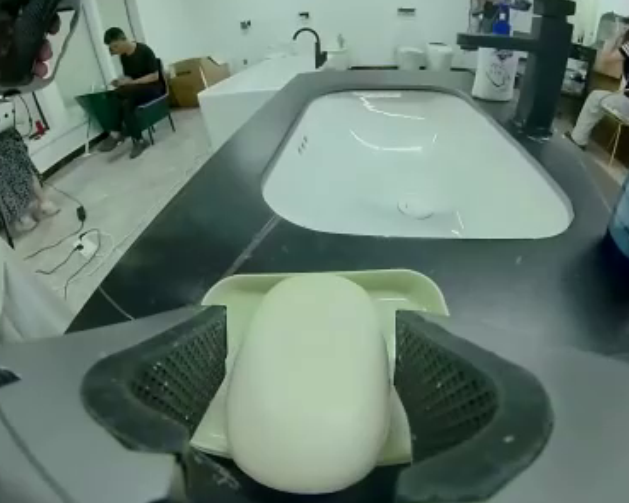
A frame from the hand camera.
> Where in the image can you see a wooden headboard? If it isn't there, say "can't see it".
can't see it
> Point to the soap dish, then give the depth in inches. If it isn't there, say "can't see it".
413,292, 5.9 inches
